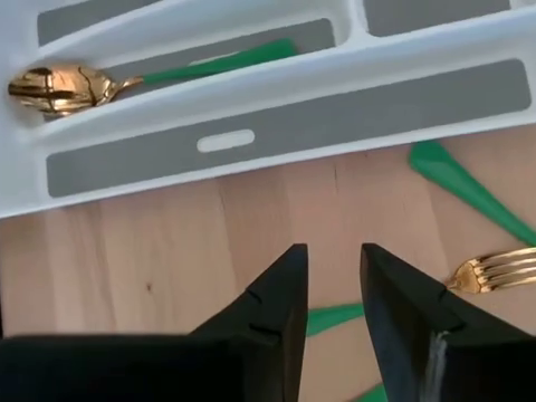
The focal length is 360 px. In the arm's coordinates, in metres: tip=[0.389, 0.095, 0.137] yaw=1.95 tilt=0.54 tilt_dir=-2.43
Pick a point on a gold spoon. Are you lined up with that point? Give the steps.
Gold spoon: pixel (64, 87)
Where the gripper would land: (358, 259)
Offset right in the image ≈ -0.205 m
Offset up in the image ≈ 0.121 m
Image right, in the arm's axes = (cos(yaw), sin(yaw)) = (cos(1.95), sin(1.95)) = (-0.370, 0.929)
Image up, in the arm's axes = (-sin(yaw), cos(yaw)) = (-0.929, -0.370)
Move = offset right × image right + offset up × image up = -0.205 × (-0.370, 0.929) + 0.121 × (-0.929, -0.370) = (-0.037, -0.235) m
Goal = tip + move = (0.389, 0.095) + (-0.037, -0.235) = (0.352, -0.140) m
Length of the move = √((-0.037)² + (-0.235)²) = 0.238 m
Lined up (within 0.02 m)? 0.238 ≥ 0.02, so no
